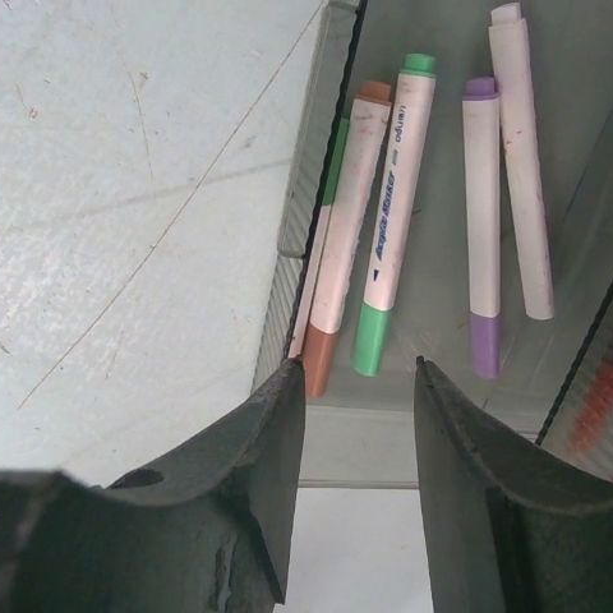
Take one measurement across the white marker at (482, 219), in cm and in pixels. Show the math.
Real span ≈ 12.1 cm
Opposite edges: (480, 78), (485, 377)
Apparent span = √((485 - 480)² + (377 - 78)²) = 299 px
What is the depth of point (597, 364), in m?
0.195
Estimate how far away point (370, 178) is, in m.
0.195
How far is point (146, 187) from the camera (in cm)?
19.3
